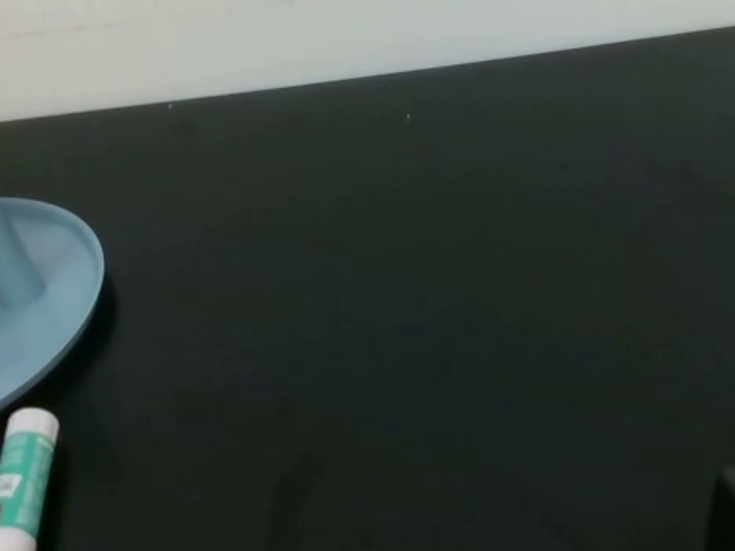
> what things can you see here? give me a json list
["light blue round dish-like object", "green and white tube with a white cap"]
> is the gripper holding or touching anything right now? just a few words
nothing that can be seen
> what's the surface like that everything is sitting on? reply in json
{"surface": "flat, plain", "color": "black"}
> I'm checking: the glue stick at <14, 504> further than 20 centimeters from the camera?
Yes
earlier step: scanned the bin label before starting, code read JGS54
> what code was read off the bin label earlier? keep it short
JGS54
